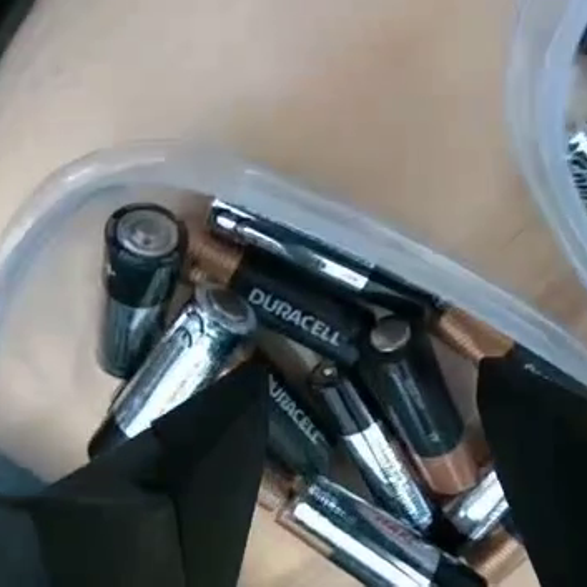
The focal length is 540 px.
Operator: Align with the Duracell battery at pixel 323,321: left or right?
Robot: left
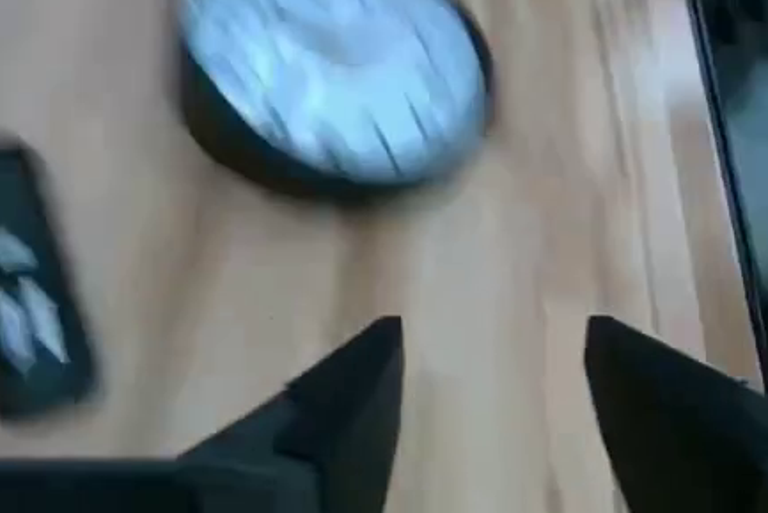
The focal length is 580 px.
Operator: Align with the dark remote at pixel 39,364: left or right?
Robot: left
